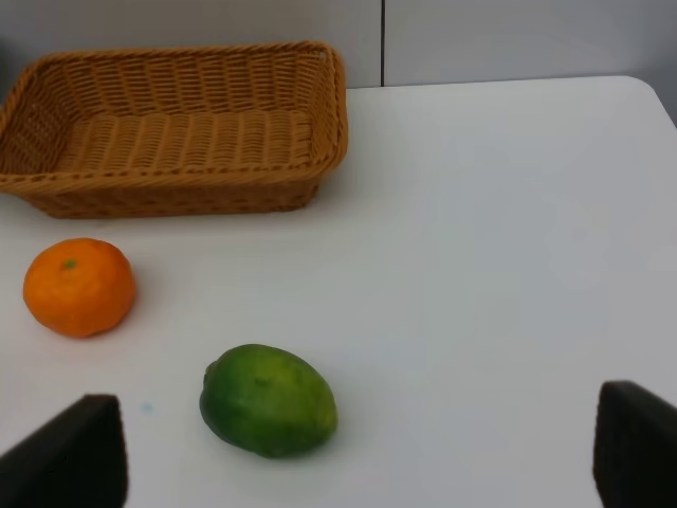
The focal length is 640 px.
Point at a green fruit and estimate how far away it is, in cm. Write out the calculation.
Location: (269, 400)
Opposite edges: (204, 380), (336, 424)
Size in pixels = √((336 - 204)² + (424 - 380)²) = 139 px
Actual size ≈ 8.4 cm
Depth = focal length · actual size / size in pixels = 640 · 8.4 / 139 = 38.7 cm
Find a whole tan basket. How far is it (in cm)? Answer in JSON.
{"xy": [175, 127], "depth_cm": 63.5}
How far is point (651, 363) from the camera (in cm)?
43.7
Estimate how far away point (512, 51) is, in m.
0.66
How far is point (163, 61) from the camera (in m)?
0.61
